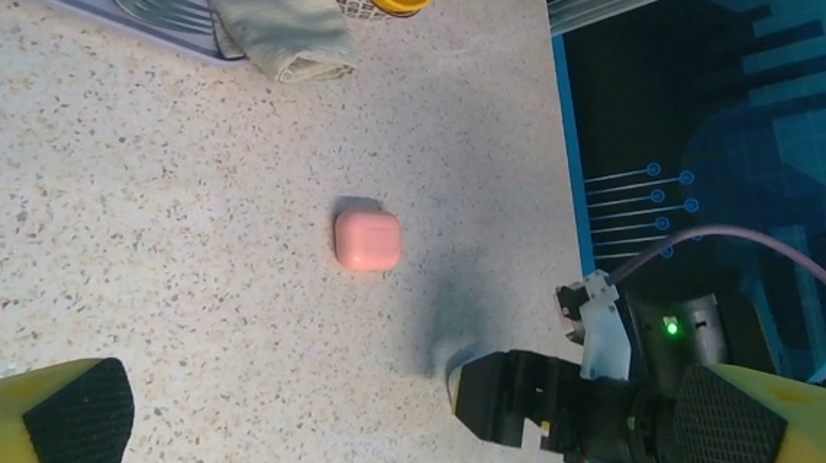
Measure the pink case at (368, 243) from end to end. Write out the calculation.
Actual span ~ 4.2 cm
Opposite edges: (368, 210), (368, 269)
Span in pixels = 269 - 210 = 59 px
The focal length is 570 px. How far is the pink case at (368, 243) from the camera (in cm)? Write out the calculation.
Depth = focal length * actual span / span in pixels = 570 * 4.2 / 59 = 40.6 cm
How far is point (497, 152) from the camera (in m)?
0.615
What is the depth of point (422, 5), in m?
0.417
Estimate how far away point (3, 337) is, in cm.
24.4
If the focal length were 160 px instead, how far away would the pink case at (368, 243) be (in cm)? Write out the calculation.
Depth = focal length * actual span / span in pixels = 160 * 4.2 / 59 = 11.4 cm
